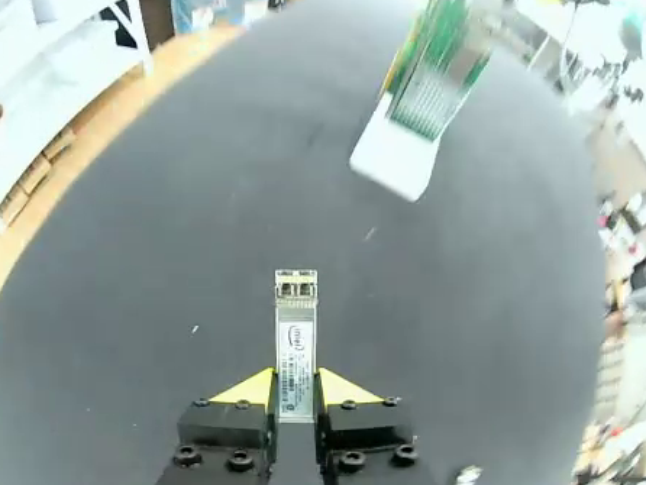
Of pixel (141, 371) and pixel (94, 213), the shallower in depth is pixel (141, 371).
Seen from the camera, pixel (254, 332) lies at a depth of 8.4 in.
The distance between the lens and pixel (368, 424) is 2.8 in.
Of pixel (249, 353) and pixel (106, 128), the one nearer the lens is pixel (249, 353).
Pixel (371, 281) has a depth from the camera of 9.8 in.
